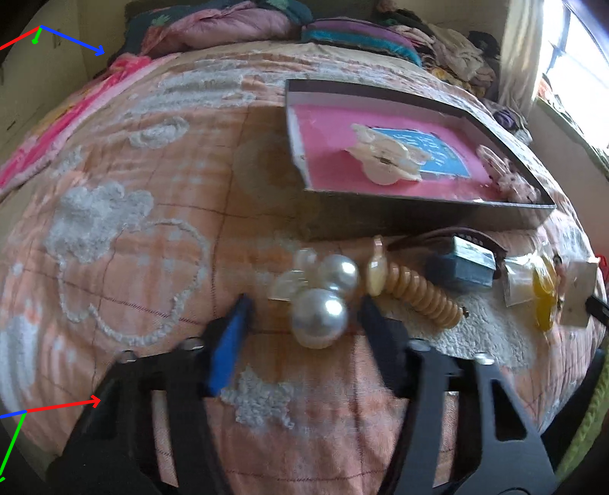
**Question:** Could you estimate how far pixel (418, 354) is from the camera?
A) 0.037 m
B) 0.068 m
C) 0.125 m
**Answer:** B)

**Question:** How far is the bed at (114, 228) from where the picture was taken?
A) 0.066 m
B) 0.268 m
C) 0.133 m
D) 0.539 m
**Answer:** C)

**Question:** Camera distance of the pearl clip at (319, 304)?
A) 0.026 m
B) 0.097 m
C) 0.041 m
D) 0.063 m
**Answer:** B)

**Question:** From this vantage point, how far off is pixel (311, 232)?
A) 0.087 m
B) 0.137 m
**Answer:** B)

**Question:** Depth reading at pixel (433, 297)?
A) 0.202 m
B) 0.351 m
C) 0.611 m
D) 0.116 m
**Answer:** D)

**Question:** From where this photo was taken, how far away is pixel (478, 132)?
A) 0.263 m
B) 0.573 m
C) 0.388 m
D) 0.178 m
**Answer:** A)

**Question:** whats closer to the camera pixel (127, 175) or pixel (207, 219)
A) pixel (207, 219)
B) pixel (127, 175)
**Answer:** A)

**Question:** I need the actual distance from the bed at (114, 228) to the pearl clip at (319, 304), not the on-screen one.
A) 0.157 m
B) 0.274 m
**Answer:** A)

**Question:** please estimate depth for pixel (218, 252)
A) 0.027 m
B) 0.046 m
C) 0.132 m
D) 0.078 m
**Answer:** C)

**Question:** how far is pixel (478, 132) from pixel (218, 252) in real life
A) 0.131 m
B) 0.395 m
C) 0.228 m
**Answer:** B)

